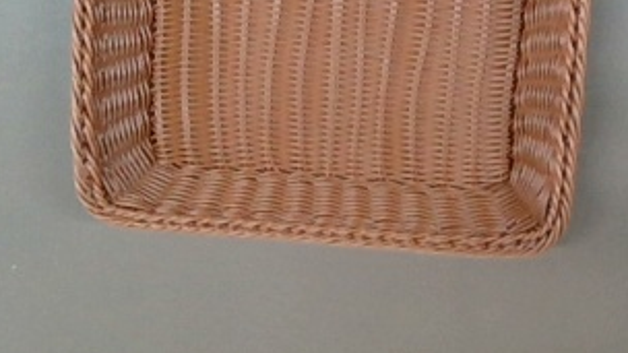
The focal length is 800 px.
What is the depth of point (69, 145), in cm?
60.3
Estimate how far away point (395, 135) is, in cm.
60.2
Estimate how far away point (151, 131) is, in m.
0.601
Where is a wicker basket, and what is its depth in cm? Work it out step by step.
Position in the image: (319, 58)
Opposite edges: (76, 41), (582, 81)
Apparent size = sqrt((582 - 76)**2 + (81 - 41)**2) = 508 px
Physical size ~ 34.1 cm
Depth = focal length * physical size / apparent size = 800 * 34.1 / 508 = 53.7 cm
